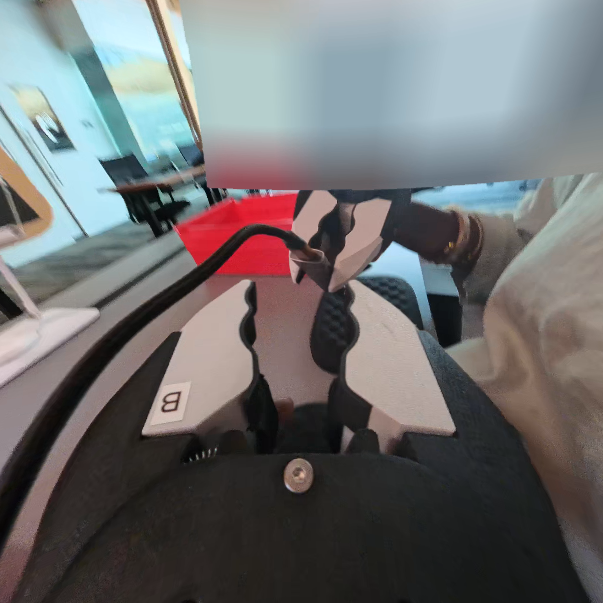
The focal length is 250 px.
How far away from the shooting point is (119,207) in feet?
15.686

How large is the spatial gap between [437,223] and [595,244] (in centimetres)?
15.3

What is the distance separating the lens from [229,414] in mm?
66

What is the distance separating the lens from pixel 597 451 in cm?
13.3

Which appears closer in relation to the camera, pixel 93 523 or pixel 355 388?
pixel 93 523

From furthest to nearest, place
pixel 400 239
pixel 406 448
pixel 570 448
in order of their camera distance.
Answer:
pixel 400 239 > pixel 570 448 > pixel 406 448

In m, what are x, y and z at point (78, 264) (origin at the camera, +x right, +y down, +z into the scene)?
(-2.723, -0.448, 3.095)

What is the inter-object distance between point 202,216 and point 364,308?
52.2 centimetres

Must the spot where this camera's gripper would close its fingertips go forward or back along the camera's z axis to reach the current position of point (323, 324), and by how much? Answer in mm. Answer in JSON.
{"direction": "forward", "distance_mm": 163}

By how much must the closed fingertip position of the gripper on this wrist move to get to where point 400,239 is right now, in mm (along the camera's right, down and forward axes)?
(121, -65, 162)

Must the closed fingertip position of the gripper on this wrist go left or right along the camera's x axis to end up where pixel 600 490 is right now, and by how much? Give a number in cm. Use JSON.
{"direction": "right", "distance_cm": 15.5}

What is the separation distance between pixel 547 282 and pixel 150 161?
6136mm

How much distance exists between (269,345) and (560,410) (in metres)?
0.261

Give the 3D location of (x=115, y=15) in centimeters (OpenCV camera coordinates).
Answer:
(-296.6, -455.6, 402.6)

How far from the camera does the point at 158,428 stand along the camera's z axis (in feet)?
0.202

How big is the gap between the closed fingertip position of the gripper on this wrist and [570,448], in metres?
0.190

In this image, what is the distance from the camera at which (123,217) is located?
191.43 inches

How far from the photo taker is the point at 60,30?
3.786 metres

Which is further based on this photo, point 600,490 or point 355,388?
point 600,490

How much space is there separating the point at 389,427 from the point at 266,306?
34.3 cm

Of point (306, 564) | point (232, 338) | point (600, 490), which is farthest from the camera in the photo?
point (600, 490)

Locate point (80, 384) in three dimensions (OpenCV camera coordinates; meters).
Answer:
(-0.055, 0.021, 0.063)

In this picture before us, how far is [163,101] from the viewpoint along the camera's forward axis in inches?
189.18

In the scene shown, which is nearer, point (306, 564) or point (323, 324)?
point (306, 564)

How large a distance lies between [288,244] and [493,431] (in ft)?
0.374

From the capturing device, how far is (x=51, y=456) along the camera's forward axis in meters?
0.240

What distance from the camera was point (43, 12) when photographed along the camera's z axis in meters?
3.707
